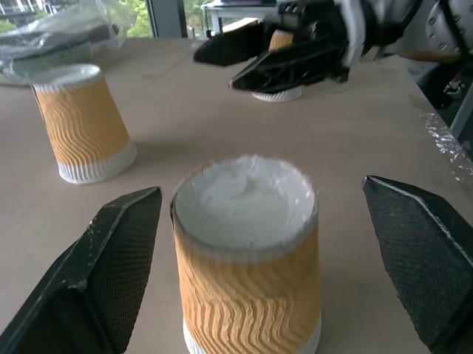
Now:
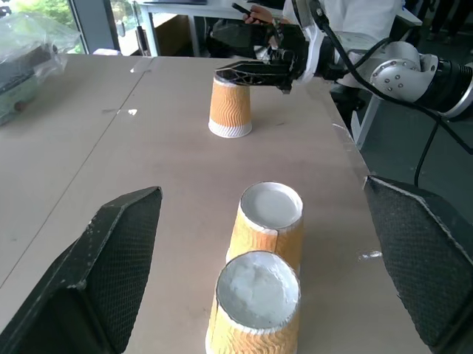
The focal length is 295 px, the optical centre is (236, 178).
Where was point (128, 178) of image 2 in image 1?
[151, 131]
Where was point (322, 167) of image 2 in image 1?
[386, 133]
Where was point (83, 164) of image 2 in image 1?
hidden
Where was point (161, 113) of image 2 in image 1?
[203, 80]
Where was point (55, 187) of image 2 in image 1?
hidden
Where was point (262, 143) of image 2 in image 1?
[311, 108]
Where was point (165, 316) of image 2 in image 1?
hidden
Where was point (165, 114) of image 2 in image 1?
[207, 81]
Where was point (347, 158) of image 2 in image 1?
[422, 125]
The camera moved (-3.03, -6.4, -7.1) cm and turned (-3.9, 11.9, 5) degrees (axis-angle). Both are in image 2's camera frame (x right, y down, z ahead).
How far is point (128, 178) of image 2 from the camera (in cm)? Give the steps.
Same point in image 1: (151, 131)
Lens distortion: small
Without the rotation = (151, 131) rotated by (3.9, -11.9, -5) degrees = (72, 116)
Disparity in y = 116 - 178 = -62 px
Pixels from centre = 116 - 178 = -62 px
Depth = (focal length × move down - pixels from centre × move ahead) / disparity = (295 × (-6.4) - (-62) × (-7.1)) / (-62) = (-1888 - 440.2) / (-62) = -2328.2 / (-62) = 37.6 cm
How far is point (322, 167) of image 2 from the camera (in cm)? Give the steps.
Same point in image 1: (386, 133)
Lens distortion: small
Without the rotation = (386, 133) rotated by (3.9, -11.9, -5) degrees = (312, 107)
Disparity in y = 107 - 167 = -60 px
Pixels from centre = 107 - 178 = -71 px
Depth = (focal length × move down - pixels from centre × move ahead) / disparity = (295 × (-6.4) - (-71) × (-7.1)) / (-60) = (-1888 - 504.1) / (-60) = -2392.1 / (-60) = 39.9 cm
